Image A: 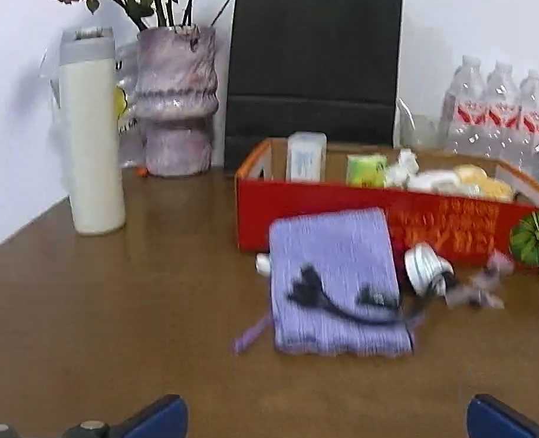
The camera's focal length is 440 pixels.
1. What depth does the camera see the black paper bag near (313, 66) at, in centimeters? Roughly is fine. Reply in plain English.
It's 62 centimetres away.
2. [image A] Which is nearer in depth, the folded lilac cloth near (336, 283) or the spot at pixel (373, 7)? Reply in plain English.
The folded lilac cloth near (336, 283), by the look of it.
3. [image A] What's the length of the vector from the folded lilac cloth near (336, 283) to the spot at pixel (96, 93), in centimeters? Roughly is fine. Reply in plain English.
~31 centimetres
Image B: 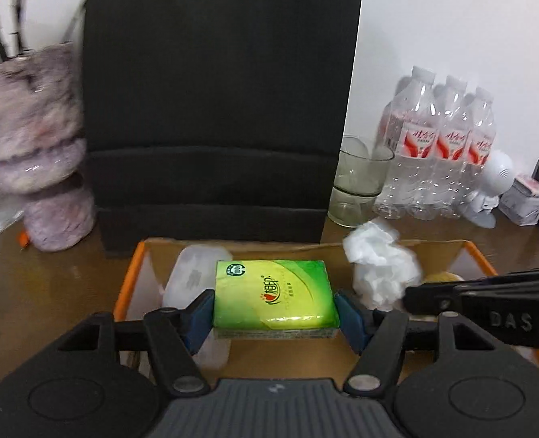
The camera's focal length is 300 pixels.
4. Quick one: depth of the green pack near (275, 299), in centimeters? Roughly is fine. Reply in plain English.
It's roughly 14 centimetres from the lens.
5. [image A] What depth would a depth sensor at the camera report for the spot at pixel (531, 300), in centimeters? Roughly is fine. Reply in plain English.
I'd estimate 32 centimetres.
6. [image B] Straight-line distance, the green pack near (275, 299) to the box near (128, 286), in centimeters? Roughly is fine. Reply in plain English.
12 centimetres
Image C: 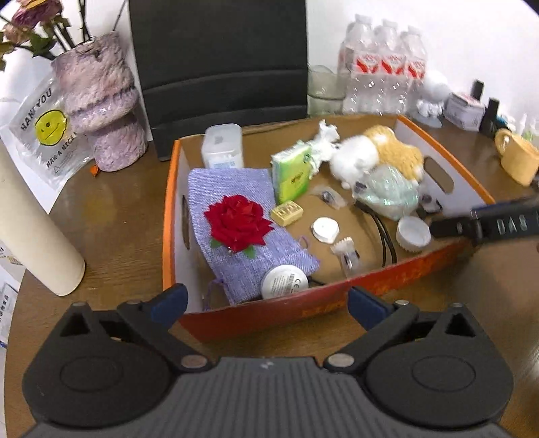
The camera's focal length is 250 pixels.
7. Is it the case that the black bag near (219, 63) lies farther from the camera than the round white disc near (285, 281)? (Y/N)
Y.
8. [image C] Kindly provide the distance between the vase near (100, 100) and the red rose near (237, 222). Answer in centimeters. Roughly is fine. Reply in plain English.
Straight line: 29 centimetres.
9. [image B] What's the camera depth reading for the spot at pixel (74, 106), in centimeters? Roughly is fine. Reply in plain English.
The camera is 26 centimetres from the spot at pixel (74, 106).
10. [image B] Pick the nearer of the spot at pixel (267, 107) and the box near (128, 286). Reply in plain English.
The box near (128, 286) is the nearer one.
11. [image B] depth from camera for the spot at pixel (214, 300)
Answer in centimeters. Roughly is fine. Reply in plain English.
It's roughly 14 centimetres from the lens.
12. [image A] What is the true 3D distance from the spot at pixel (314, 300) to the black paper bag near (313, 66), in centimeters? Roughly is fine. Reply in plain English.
Somewhere around 42 centimetres.
